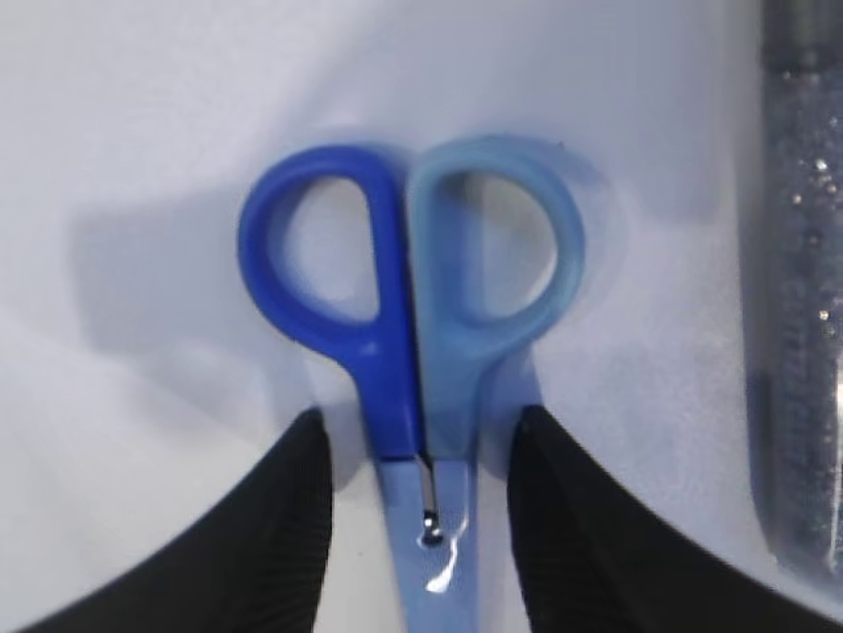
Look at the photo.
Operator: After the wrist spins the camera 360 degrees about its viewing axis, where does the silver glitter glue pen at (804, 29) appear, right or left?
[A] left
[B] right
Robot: B
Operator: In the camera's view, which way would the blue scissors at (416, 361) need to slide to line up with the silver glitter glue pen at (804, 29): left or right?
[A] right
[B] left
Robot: A
